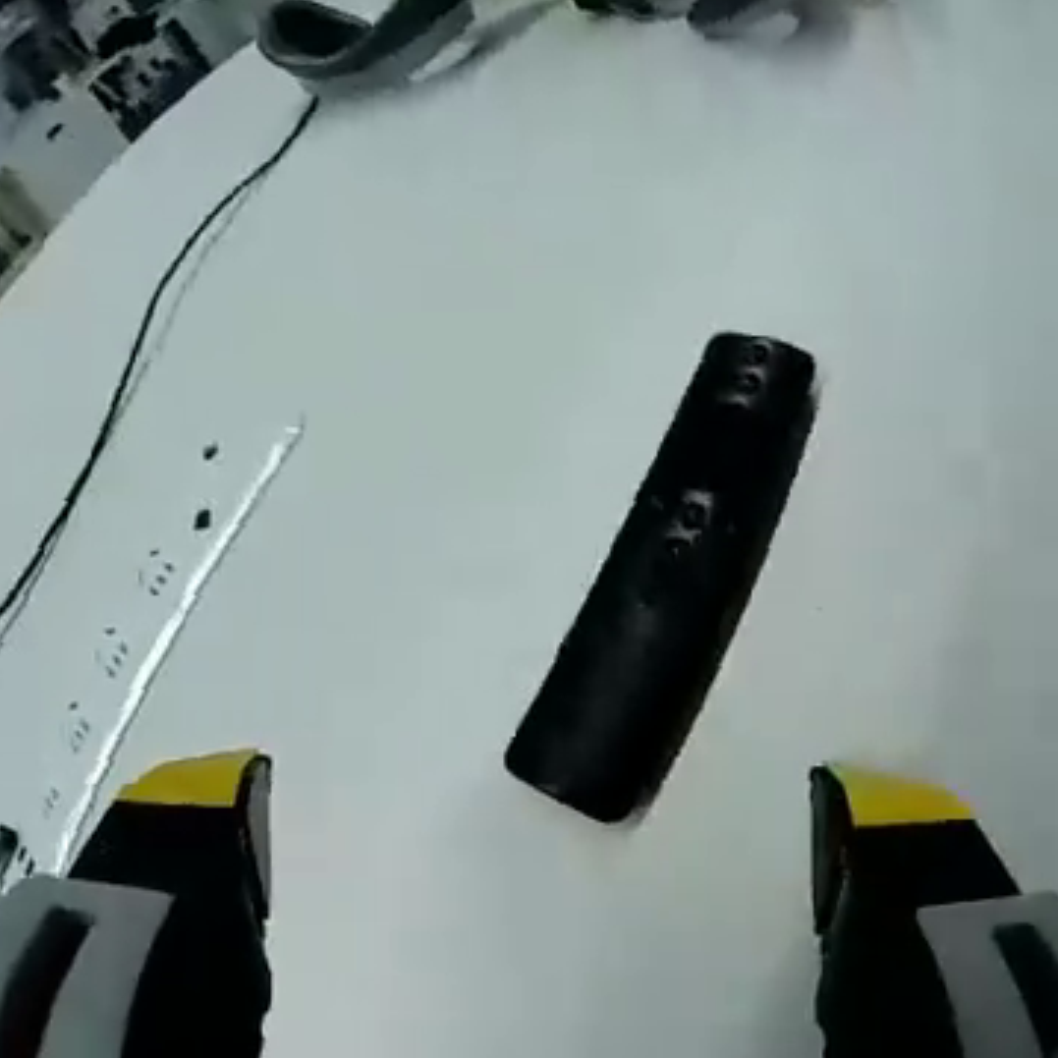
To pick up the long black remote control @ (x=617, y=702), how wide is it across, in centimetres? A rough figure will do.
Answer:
That'd be about 4 cm.
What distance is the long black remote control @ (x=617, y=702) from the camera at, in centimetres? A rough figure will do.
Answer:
Depth: 15 cm.
